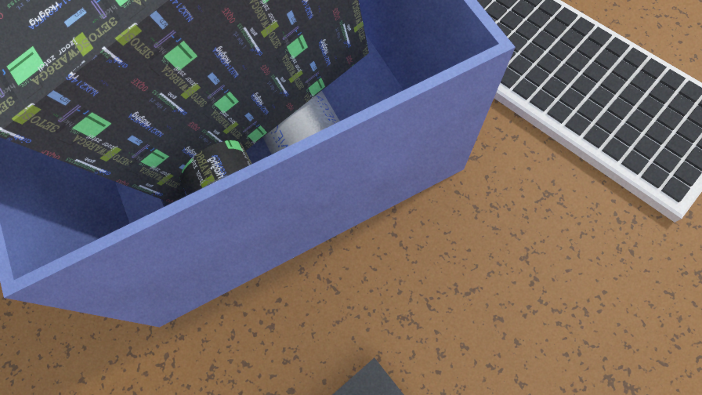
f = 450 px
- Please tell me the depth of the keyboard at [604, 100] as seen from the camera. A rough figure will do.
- 42 cm
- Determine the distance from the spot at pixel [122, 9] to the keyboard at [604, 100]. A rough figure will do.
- 39 cm
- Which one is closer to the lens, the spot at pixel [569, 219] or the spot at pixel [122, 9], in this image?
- the spot at pixel [122, 9]
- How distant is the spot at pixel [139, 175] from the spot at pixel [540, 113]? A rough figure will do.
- 34 cm
